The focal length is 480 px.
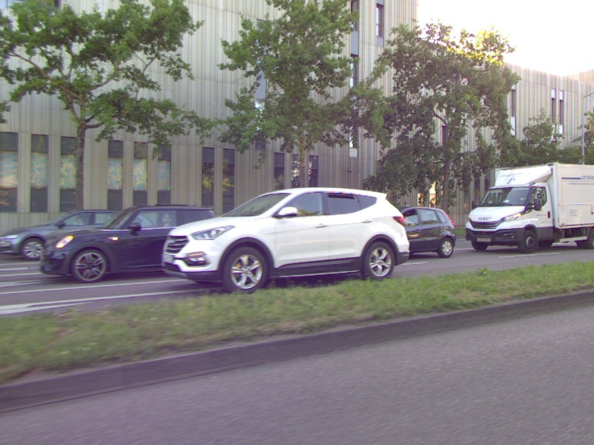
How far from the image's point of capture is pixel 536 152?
106 ft

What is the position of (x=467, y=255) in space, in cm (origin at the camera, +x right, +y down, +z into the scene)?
(459, 85, 1318)

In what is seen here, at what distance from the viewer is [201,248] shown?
23.1 ft

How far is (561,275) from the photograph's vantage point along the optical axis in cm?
780

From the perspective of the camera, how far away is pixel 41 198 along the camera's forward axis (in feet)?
75.6

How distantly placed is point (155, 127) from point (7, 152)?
25.4 ft

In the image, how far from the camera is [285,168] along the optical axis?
99.6ft

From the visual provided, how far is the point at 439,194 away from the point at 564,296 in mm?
23888

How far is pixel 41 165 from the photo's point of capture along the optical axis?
23.1 m

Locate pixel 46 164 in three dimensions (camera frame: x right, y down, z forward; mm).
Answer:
(-12293, -2745, 23087)

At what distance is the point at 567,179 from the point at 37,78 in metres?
19.3

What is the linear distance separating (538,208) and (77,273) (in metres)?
14.1

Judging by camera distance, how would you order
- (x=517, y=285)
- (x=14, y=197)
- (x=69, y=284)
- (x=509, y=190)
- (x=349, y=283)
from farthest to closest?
(x=14, y=197)
(x=509, y=190)
(x=69, y=284)
(x=517, y=285)
(x=349, y=283)

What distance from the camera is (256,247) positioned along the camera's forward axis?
743cm

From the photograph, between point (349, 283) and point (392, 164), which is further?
point (392, 164)

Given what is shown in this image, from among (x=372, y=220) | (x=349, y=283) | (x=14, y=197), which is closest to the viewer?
(x=349, y=283)

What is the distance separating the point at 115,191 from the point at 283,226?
1961cm

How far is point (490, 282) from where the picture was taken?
6.99 m

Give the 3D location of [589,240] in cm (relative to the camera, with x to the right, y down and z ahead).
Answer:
(1053, 61, 1769)

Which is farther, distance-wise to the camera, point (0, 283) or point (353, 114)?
point (353, 114)

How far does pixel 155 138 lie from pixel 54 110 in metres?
6.22

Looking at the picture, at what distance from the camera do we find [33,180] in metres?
22.9

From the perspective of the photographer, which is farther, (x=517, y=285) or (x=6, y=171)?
(x=6, y=171)
